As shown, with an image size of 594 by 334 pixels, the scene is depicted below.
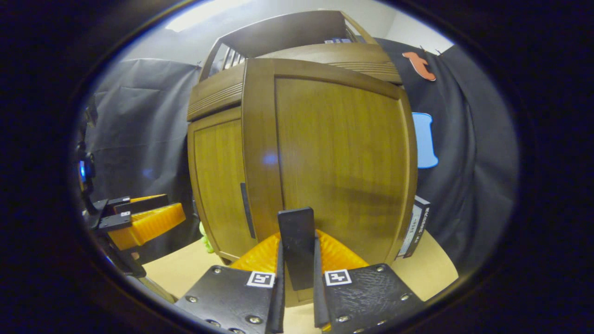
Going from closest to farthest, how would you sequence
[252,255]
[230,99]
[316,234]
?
[252,255], [316,234], [230,99]

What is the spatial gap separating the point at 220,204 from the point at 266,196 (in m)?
0.15

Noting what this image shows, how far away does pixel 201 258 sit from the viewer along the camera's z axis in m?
0.32

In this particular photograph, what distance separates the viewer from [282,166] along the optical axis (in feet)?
0.51

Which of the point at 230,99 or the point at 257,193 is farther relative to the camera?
the point at 230,99

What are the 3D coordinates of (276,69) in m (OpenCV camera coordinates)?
(-0.024, -0.133, 0.132)

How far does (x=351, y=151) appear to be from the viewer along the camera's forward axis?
0.522 ft

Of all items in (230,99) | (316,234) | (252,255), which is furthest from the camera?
(230,99)

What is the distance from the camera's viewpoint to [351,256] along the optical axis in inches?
3.51

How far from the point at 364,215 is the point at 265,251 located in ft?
0.43

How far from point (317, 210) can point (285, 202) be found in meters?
0.04

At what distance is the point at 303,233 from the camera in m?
0.12

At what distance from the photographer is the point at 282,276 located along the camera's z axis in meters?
0.07

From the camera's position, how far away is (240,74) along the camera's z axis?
0.20 metres

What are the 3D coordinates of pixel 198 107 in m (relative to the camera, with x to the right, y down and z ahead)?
(-0.207, -0.150, 0.231)

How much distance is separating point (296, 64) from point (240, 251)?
0.38 m

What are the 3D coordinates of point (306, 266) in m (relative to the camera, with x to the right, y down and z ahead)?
(0.008, 0.107, 0.116)

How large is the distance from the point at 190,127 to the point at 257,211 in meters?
0.27

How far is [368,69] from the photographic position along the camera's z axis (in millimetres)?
143

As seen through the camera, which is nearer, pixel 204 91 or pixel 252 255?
pixel 252 255

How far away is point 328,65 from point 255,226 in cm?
23.4

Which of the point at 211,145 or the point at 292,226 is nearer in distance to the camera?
the point at 292,226

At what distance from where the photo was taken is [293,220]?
11.8 cm
